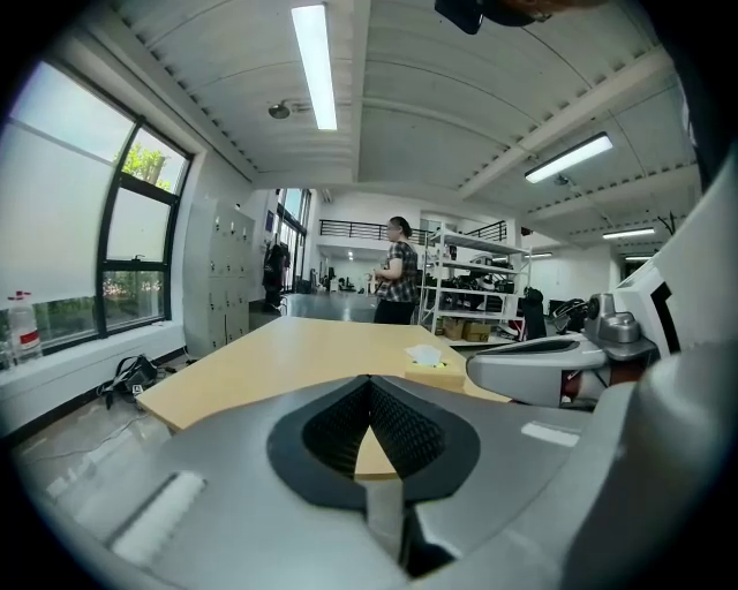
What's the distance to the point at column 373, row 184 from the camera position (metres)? 2.65
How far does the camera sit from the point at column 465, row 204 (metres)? 2.87
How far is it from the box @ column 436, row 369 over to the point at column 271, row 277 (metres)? 3.19
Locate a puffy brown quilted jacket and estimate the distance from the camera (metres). Puffy brown quilted jacket not visible.
